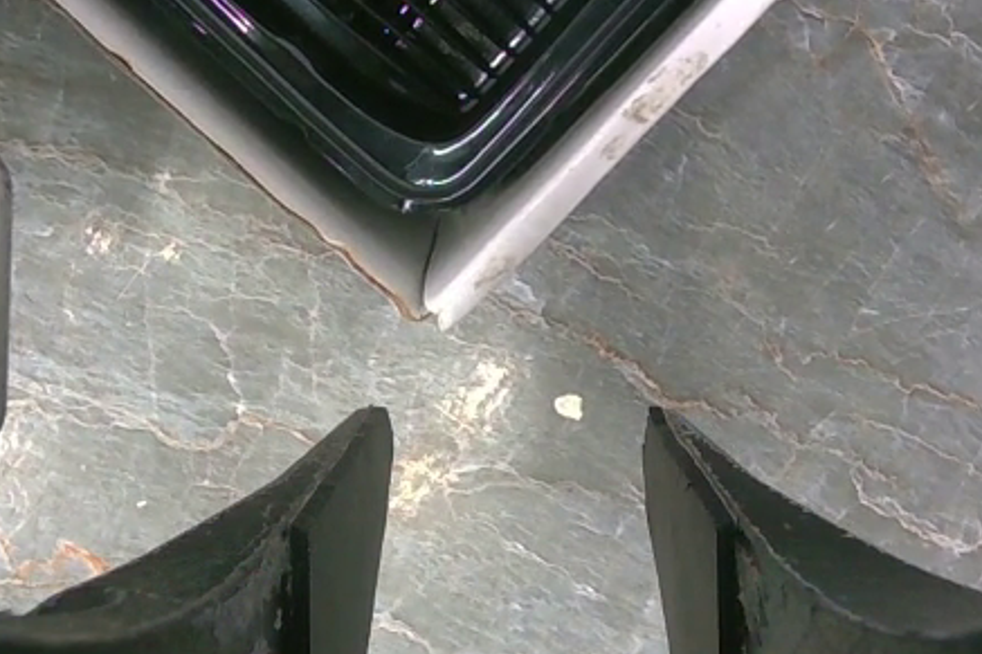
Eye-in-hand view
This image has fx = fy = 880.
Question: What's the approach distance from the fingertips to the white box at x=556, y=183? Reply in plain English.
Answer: 18 mm from the fingertips.

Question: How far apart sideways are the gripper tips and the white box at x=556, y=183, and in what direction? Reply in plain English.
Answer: Close to 6 mm to the right.

